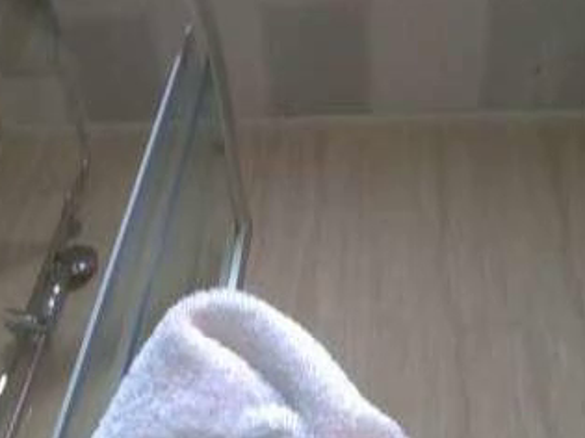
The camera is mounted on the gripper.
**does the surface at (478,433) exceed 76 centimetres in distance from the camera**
Yes

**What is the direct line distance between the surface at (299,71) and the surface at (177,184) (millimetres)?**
Roughly 691 millimetres

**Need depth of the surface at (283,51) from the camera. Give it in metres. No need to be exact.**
Roughly 1.71 metres

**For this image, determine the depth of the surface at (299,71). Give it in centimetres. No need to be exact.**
Roughly 173 centimetres

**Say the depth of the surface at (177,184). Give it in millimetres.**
Roughly 1134 millimetres

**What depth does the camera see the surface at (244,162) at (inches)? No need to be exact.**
Roughly 69 inches

